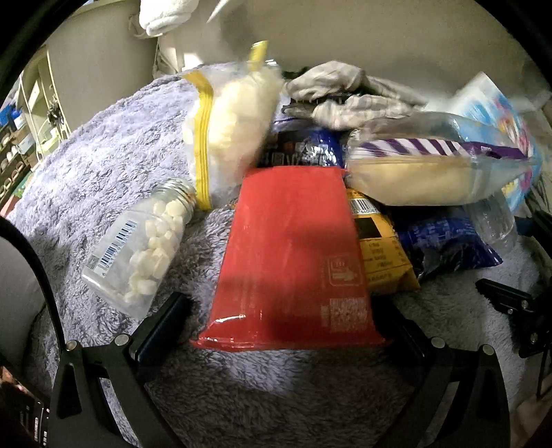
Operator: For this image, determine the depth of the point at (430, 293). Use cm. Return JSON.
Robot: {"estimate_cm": 9.6}
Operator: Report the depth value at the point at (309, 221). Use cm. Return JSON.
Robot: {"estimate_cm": 9.1}
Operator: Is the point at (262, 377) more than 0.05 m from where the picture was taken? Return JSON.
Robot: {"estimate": true}
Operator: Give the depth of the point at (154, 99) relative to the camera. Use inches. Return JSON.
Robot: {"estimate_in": 11.2}
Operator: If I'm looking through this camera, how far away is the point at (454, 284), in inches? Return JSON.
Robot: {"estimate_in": 3.8}
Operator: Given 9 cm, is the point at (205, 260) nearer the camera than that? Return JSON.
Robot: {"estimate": false}
